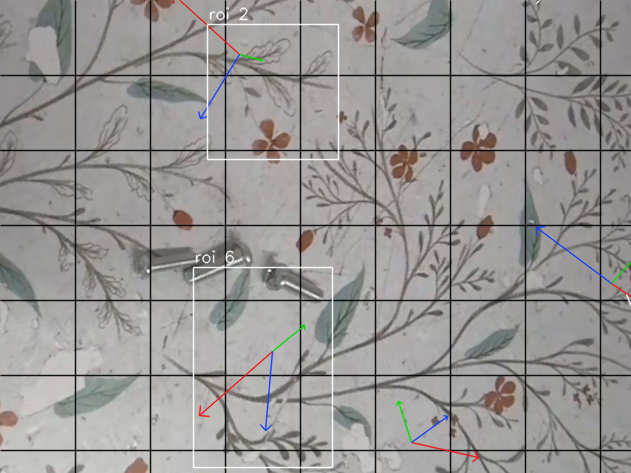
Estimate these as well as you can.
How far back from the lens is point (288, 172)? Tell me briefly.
Close to 233 millimeters.
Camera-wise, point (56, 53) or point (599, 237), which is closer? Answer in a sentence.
The closer one is point (56, 53).
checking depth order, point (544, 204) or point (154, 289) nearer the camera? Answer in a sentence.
Point (154, 289) sits closer.
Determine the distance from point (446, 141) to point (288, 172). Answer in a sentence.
It comes to 68 millimeters.
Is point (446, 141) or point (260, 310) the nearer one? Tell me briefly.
Point (260, 310), by the look of it.
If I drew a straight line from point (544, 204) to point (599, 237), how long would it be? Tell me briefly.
Close to 33 millimeters.
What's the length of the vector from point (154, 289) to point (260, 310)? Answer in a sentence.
It comes to 42 millimeters.
